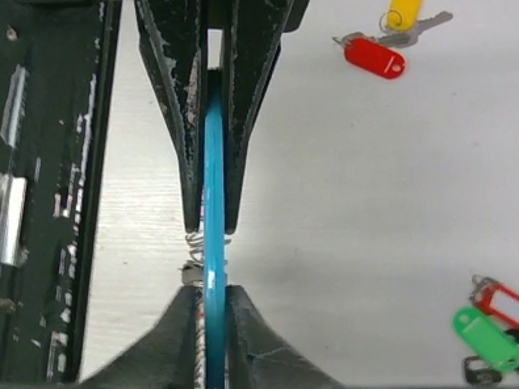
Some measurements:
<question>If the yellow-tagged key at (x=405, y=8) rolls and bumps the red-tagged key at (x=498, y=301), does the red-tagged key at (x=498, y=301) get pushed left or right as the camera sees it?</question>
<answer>right</answer>
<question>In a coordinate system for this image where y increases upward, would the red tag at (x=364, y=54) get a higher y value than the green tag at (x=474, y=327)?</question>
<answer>yes</answer>
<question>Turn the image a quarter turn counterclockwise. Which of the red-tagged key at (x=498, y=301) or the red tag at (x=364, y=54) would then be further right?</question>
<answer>the red-tagged key</answer>
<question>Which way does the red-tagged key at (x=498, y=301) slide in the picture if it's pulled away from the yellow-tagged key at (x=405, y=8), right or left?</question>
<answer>right</answer>
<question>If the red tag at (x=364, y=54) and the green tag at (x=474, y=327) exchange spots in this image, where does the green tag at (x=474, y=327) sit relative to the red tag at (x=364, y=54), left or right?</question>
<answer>left</answer>
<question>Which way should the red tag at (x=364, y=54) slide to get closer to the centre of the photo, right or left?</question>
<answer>left</answer>
